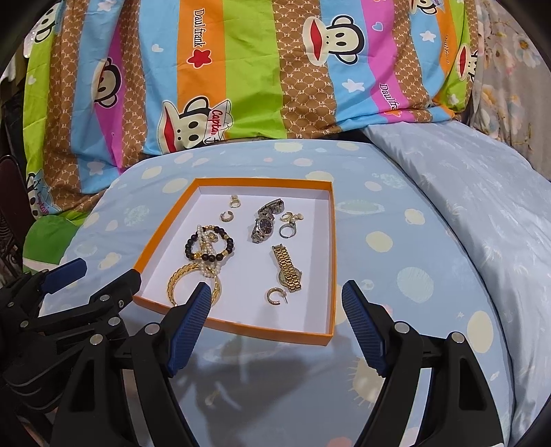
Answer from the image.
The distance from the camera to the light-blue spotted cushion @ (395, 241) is 240 millimetres.
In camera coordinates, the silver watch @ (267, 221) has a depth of 259 millimetres.
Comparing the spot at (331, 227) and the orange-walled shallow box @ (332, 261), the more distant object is the spot at (331, 227).
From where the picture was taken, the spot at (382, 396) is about 42 millimetres away.
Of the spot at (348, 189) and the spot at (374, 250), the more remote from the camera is the spot at (348, 189).
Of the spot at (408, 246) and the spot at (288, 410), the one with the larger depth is the spot at (408, 246).
